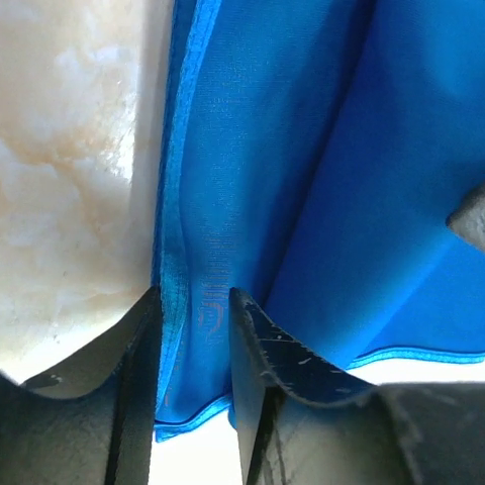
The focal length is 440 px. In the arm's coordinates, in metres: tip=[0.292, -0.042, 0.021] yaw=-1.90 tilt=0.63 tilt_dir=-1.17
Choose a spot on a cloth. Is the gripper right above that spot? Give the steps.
Cloth: pixel (356, 105)
Where the gripper would land: (189, 293)
Offset right in the picture ≈ 0.052 m
Offset up in the picture ≈ 0.061 m
Picture right, in the arm's axes = (cos(yaw), sin(yaw)) = (cos(-1.90), sin(-1.90)) = (-0.323, -0.946)
Picture up, in the arm's axes = (-sin(yaw), cos(yaw)) = (0.946, -0.323)
Move = offset right × picture right + offset up × picture up = 0.052 × (-0.323, -0.946) + 0.061 × (0.946, -0.323) = (0.041, -0.069) m
Target = tip + move = (0.292, -0.042) + (0.041, -0.069) = (0.333, -0.111) m
Length of the move = √(0.041² + (-0.069)²) = 0.080 m
Lined up (within 0.02 m)? 0.080 ≥ 0.02, so no
